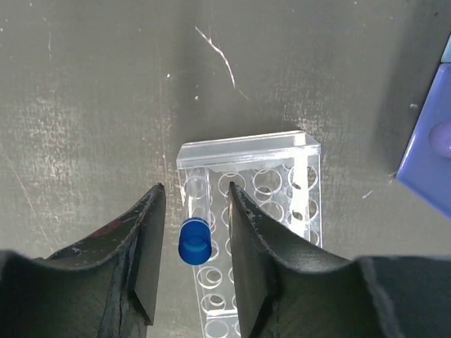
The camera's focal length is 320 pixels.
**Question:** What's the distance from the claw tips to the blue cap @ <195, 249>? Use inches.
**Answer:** The Euclidean distance from the gripper fingertips to the blue cap @ <195, 249> is 1.3 in.

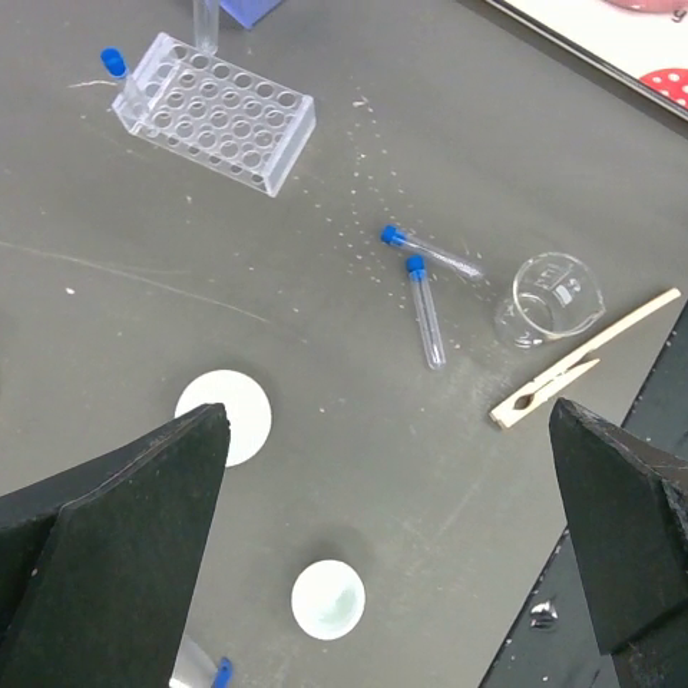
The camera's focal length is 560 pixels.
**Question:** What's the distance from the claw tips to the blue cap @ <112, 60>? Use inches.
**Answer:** The Euclidean distance from the gripper fingertips to the blue cap @ <112, 60> is 13.7 in.

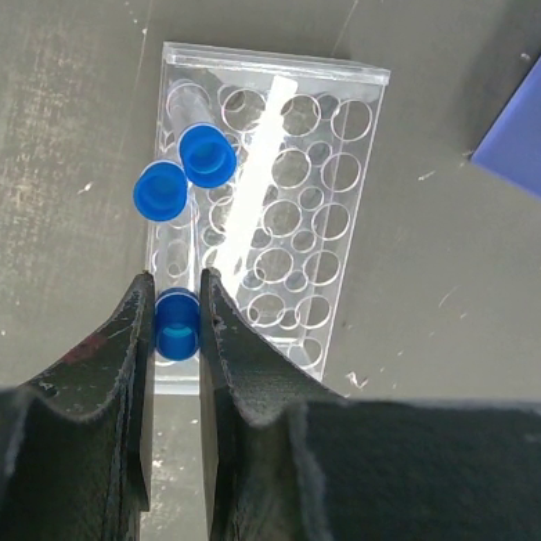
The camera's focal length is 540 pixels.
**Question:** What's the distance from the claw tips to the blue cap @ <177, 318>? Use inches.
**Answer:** The Euclidean distance from the gripper fingertips to the blue cap @ <177, 318> is 0.8 in.

